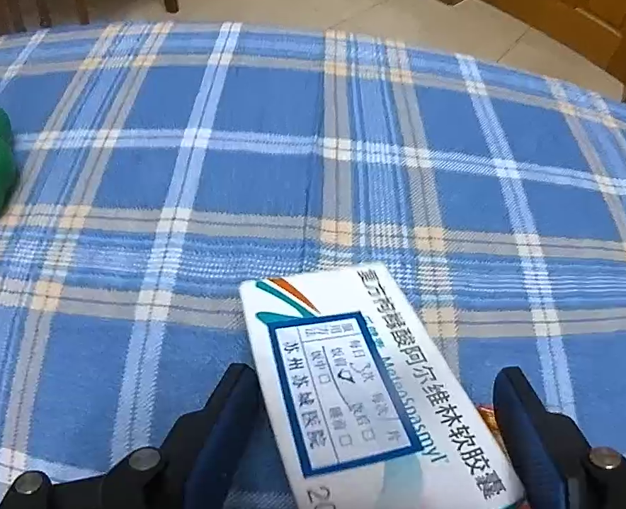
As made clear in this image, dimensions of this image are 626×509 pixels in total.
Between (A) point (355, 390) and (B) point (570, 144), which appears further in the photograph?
(B) point (570, 144)

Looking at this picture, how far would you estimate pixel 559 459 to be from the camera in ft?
0.225

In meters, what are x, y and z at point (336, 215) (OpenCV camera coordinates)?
(0.010, -0.016, 0.177)

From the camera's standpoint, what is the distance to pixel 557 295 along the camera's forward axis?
0.163 m

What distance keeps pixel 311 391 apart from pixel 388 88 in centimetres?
17.9

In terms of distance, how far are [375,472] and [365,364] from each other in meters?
0.031

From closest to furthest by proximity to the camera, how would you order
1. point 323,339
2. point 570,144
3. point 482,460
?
point 482,460, point 323,339, point 570,144

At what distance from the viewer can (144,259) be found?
0.526ft

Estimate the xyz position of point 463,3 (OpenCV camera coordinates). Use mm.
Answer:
(592, -1060, 1531)

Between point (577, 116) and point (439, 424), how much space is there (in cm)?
24.1

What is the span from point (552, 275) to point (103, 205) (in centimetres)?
19.7

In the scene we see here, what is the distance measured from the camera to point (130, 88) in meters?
0.214

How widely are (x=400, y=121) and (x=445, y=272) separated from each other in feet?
0.293

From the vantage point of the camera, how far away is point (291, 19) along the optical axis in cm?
132.0

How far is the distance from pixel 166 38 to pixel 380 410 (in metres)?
0.251

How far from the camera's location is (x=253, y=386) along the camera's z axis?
0.115m

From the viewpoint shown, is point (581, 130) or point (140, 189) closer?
point (140, 189)

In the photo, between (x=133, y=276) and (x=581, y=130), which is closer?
(x=133, y=276)

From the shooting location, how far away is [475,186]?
0.193 m

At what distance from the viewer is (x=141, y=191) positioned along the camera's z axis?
0.177 meters

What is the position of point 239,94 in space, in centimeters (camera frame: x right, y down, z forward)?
(-4.0, -8.2, 21.5)

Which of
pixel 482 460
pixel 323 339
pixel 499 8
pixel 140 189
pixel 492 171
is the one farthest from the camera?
pixel 499 8

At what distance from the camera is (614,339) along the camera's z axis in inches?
6.00
